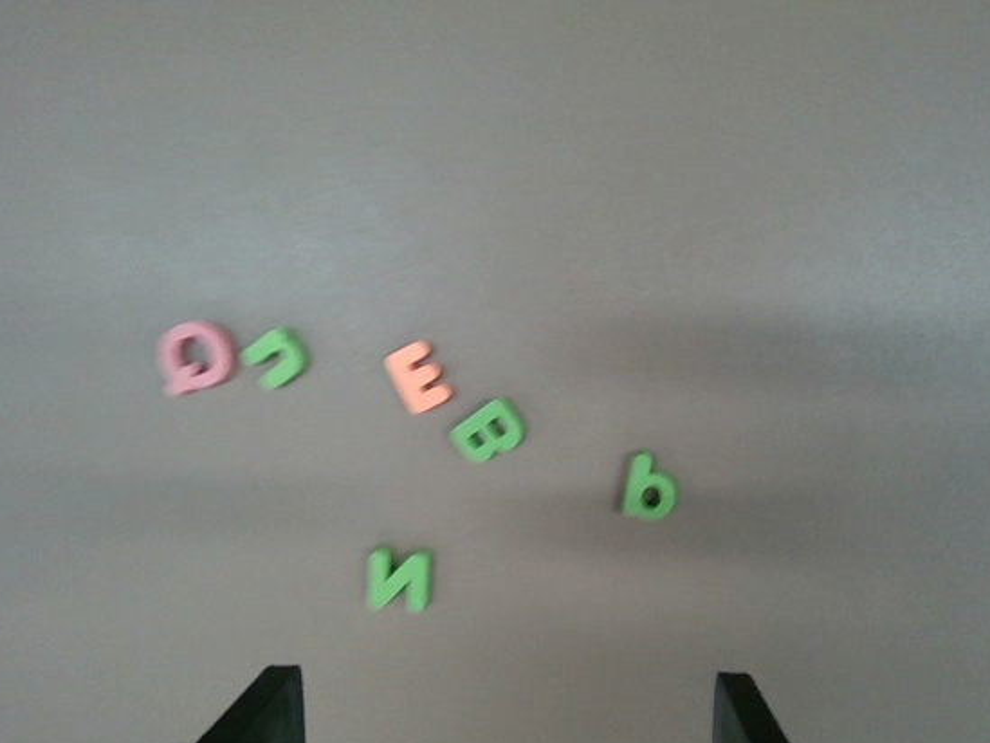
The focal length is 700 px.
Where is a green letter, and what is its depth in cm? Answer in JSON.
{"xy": [489, 431], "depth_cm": 34.7}
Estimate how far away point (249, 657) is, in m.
0.38
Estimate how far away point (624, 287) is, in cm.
34.1
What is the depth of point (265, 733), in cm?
13.2
